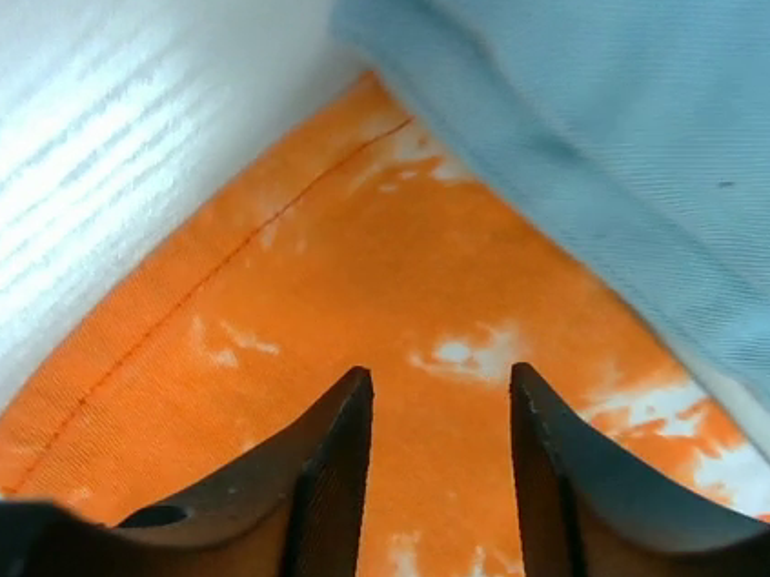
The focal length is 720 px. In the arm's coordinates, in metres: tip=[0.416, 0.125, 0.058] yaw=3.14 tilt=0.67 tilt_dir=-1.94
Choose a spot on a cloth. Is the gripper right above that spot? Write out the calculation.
Cloth: pixel (729, 70)
Spot straight below the gripper: (385, 315)
Error right in the picture ≈ 0.083 m
Error up in the picture ≈ 0.064 m
Picture right, in the arm's axes = (cos(yaw), sin(yaw)) = (cos(3.14), sin(3.14)) = (-1.000, 0.002)
Picture up, in the arm's axes = (-sin(yaw), cos(yaw)) = (-0.002, -1.000)
Move = error right × picture right + error up × picture up = 0.083 × (-1.000, 0.002) + 0.064 × (-0.002, -1.000) = (-0.083, -0.064) m
Target = tip + move = (0.416, 0.125) + (-0.083, -0.064) = (0.333, 0.061) m
Length of the move = √((-0.083)² + (-0.064)²) = 0.105 m
Lined up (within 0.02 m)? 0.105 ≥ 0.02, so no
